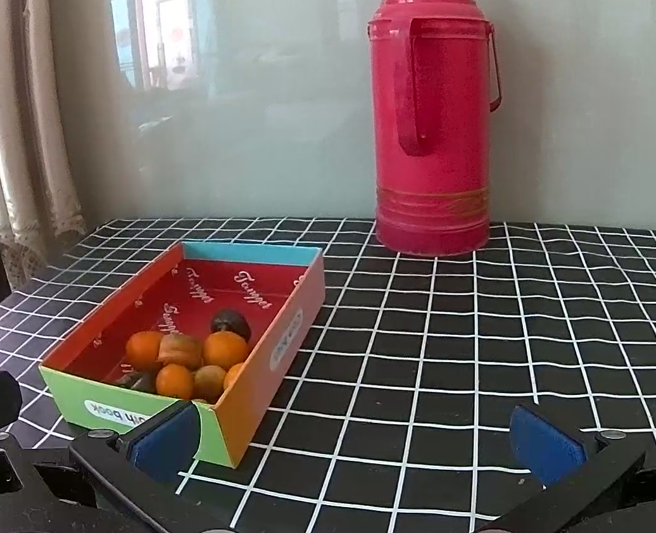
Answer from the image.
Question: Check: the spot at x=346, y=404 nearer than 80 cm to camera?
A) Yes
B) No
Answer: A

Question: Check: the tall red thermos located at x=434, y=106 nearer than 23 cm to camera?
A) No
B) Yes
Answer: A

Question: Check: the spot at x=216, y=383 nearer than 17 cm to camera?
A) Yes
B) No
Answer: B

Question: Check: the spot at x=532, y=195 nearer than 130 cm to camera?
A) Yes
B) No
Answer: A

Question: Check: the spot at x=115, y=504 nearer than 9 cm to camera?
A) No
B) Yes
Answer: B

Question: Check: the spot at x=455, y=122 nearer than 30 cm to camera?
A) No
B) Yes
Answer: A

